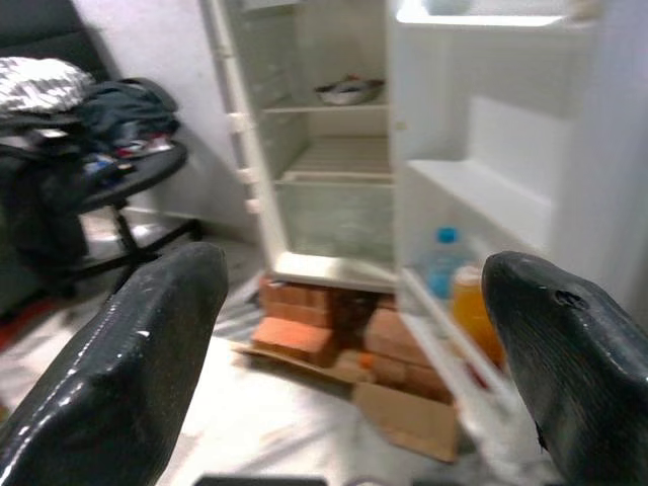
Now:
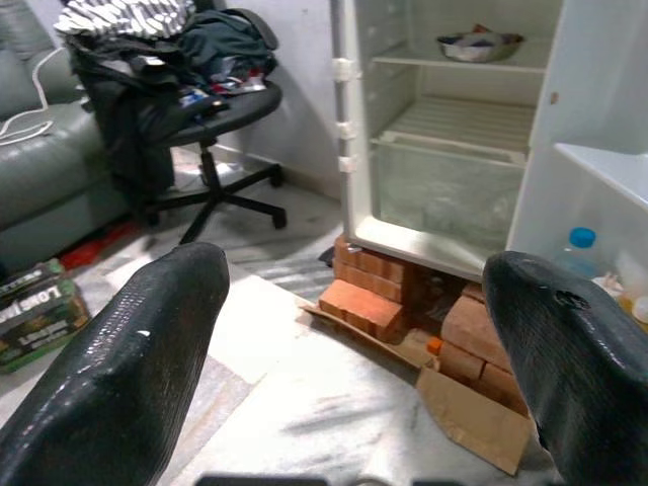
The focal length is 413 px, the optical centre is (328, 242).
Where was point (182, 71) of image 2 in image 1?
[83, 140]
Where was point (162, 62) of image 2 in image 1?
[60, 133]
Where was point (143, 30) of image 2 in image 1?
[36, 106]
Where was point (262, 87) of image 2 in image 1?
[167, 147]
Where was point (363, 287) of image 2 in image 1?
[292, 319]
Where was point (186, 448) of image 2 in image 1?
out of view
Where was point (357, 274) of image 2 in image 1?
[285, 308]
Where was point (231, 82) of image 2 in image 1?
[135, 145]
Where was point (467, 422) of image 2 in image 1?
[403, 424]
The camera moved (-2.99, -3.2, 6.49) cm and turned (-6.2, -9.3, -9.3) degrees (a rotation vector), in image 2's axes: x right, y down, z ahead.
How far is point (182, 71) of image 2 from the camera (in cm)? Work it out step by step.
In image 1: (83, 140)
Lens distortion: small
Without the rotation = (83, 140) rotated by (6.2, 9.3, 9.3) degrees = (181, 69)
Disparity in y = 69 − 71 = -2 px, too small to triangulate
Depth ≈ 106.1 cm
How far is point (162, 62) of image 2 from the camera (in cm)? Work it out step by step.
In image 1: (60, 133)
Lens distortion: small
Without the rotation = (60, 133) rotated by (6.2, 9.3, 9.3) degrees = (161, 60)
Disparity in y = 60 − 62 = -2 px, too small to triangulate
Depth ≈ 101.0 cm
